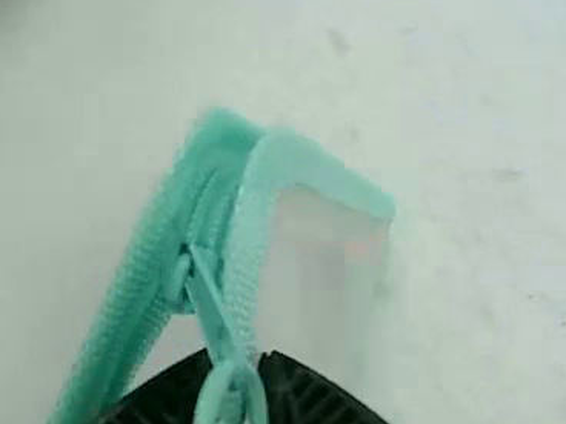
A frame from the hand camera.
Roughly how far is the pouch located at (292, 211) from point (436, 59) in the actual scene (cm)?
8.8 cm
What is the direct line distance between point (371, 26) and point (517, 315) (cm)?
13.7 cm
What's the 3D distance point (74, 261) to point (308, 294) (cm)?
12.5 cm
